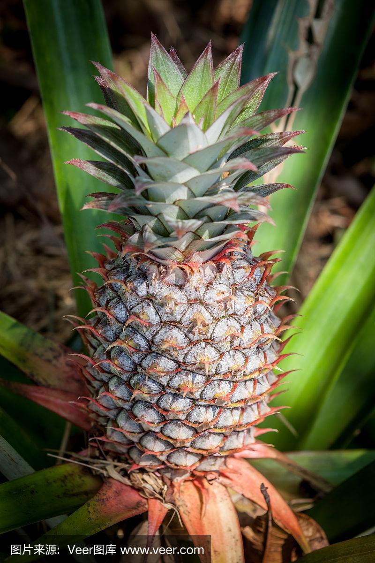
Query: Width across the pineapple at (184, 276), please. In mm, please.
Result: 117mm
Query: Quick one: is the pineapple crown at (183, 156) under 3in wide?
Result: Nope
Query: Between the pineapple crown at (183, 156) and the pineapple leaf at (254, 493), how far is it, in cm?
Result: 22.3cm
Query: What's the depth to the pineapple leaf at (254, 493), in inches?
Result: 15.7in
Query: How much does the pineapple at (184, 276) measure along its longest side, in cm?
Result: 28.3cm
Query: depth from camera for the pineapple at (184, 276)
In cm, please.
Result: 35.1cm
